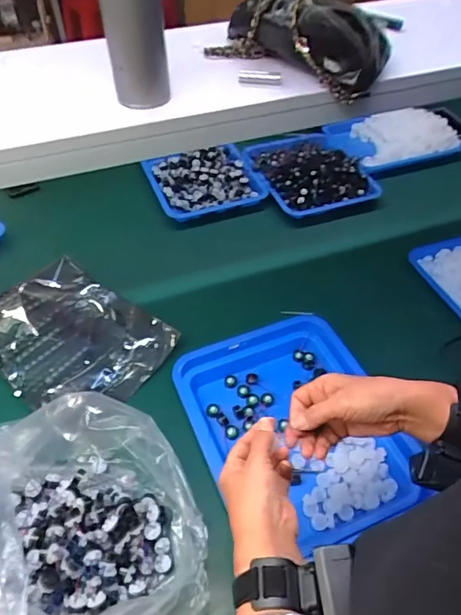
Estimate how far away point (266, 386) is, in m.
0.721
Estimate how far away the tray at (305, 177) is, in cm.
112.9
